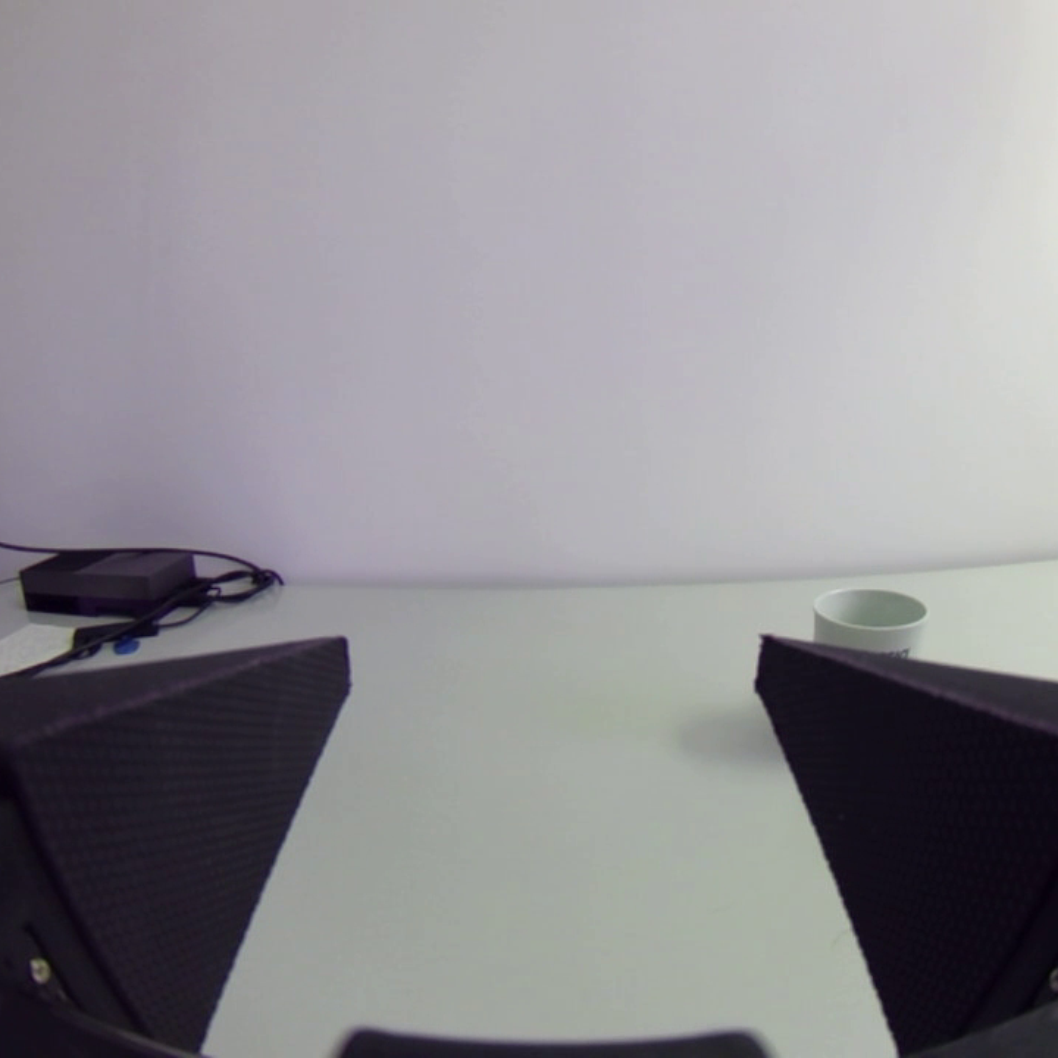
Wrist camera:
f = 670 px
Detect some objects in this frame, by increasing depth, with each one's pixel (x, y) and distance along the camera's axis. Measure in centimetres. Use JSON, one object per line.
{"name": "white cup", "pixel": [866, 619], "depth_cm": 43.3}
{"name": "black box", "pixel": [131, 584], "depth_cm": 68.1}

